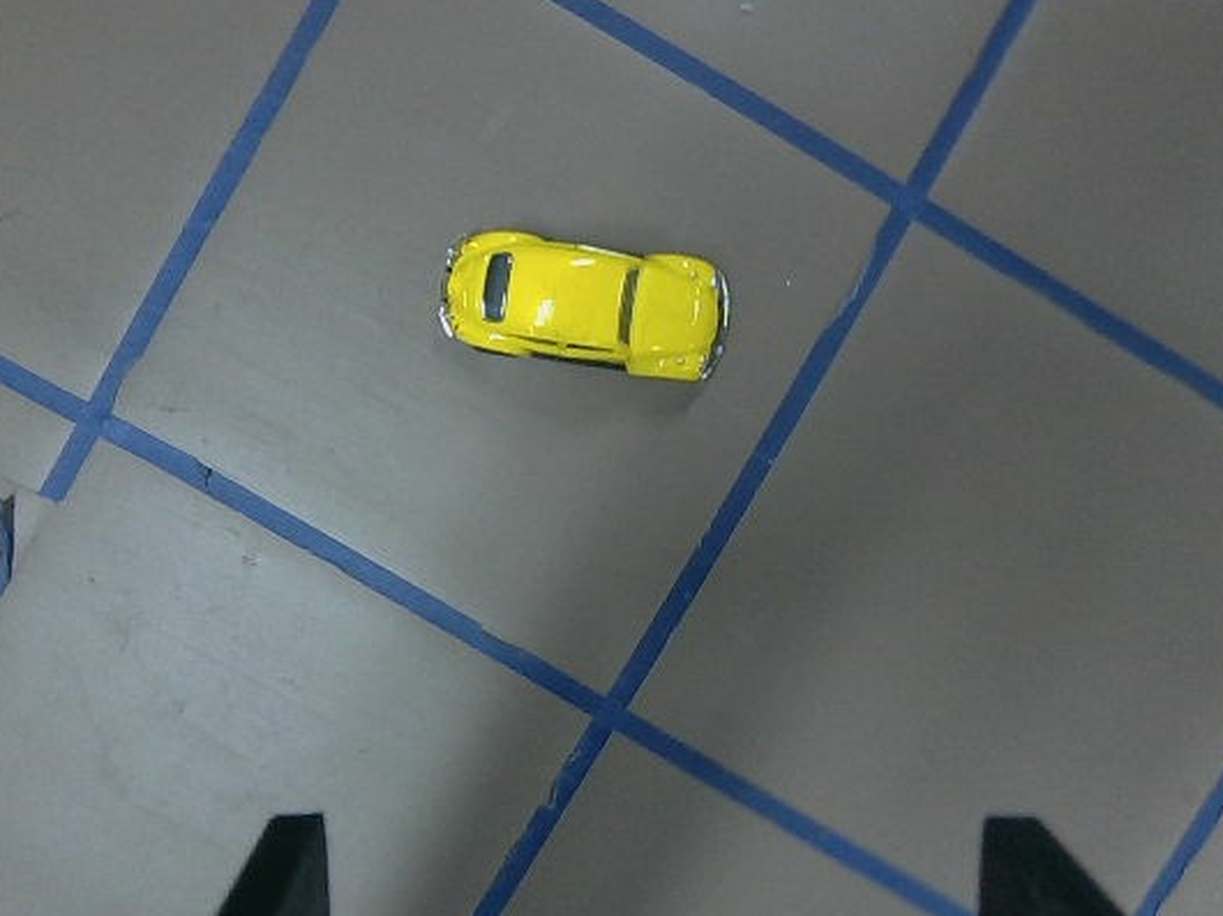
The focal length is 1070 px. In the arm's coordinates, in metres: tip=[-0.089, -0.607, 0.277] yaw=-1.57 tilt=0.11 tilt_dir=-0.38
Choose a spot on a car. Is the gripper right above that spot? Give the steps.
Car: at (527, 294)
Spot straight below the gripper: (572, 590)
Error right in the picture ≈ -0.016 m
Error up in the picture ≈ 0.116 m
Picture right, in the arm's axes = (cos(yaw), sin(yaw)) = (cos(-1.57), sin(-1.57)) = (0.001, -1.000)
Picture up, in the arm's axes = (-sin(yaw), cos(yaw)) = (1.000, 0.001)
Move = error right × picture right + error up × picture up = -0.016 × (0.001, -1.000) + 0.116 × (1.000, 0.001) = (0.116, 0.016) m
Target = tip + move = (-0.089, -0.607) + (0.116, 0.016) = (0.027, -0.591) m
Distance to move = √(0.116² + 0.016²) = 0.117 m
Lined up (within 0.02 m)? 0.117 ≥ 0.02, so no
